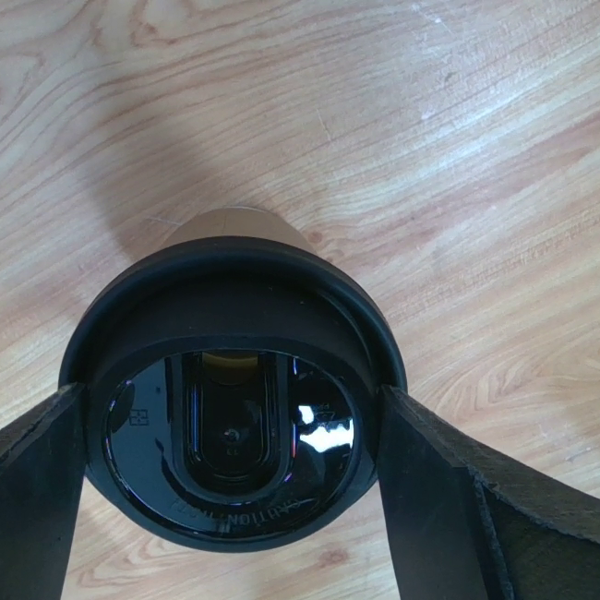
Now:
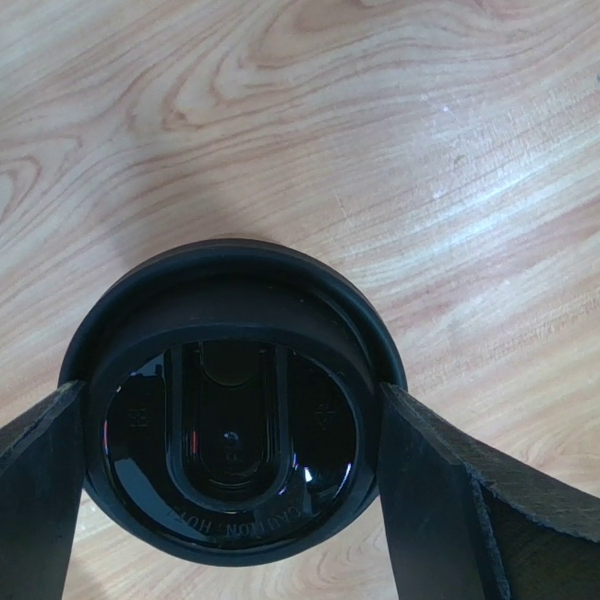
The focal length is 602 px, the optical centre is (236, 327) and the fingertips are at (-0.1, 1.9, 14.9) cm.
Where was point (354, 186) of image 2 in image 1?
[338, 106]
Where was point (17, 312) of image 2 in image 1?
out of view
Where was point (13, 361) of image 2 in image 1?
out of view
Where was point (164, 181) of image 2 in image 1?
[135, 103]
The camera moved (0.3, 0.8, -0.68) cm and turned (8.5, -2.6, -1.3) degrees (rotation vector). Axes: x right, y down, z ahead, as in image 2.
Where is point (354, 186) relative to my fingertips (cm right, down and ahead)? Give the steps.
Match in image 1: (338, 106)
Lens distortion: small
Without the rotation = (338, 106) rotated by (-8.5, 2.6, 1.3) degrees = (365, 204)
Parallax in y = 204 - 186 = 18 px
Pixels from centre = 204 - 327 = -123 px
Depth = (focal length * move down - pixels from centre * move ahead) / parallax = (602 * 0.8 - (-123) * (-0.68)) / 18 = (481.6 - 83.64) / 18 = 397.96 / 18 = 22.1 cm
Right of the camera = (x - centre x) * depth / focal length = (354 - 236) * 22.1 / 602 = 4.3 cm
Down from the camera = (y - centre y) * depth / focal length = (186 - 327) * 22.1 / 602 = -5.2 cm
From the fingertips = (right, down, depth) - fingertips = (4.3, -5.2, 22.1) - (-0.1, 1.9, 14.9) = (4.4, -7.1, 7.2) cm
Between the fingers? no
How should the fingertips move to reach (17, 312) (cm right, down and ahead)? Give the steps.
Match in image 1: out of view, so can't triangulate
Estimated depth: about 24.1 cm
Right of the camera = (x - centre x) * depth / focal length = (17 - 236) * 24.1 / 602 = -8.8 cm
Down from the camera = (y - centre y) * depth / focal length = (312 - 327) * 24.1 / 602 = -0.6 cm
From the fingertips = (right, down, depth) - fingertips = (-8.8, -0.6, 24.1) - (-0.1, 1.9, 14.9) = (-8.7, -2.5, 9.2) cm
Between the fingers? no
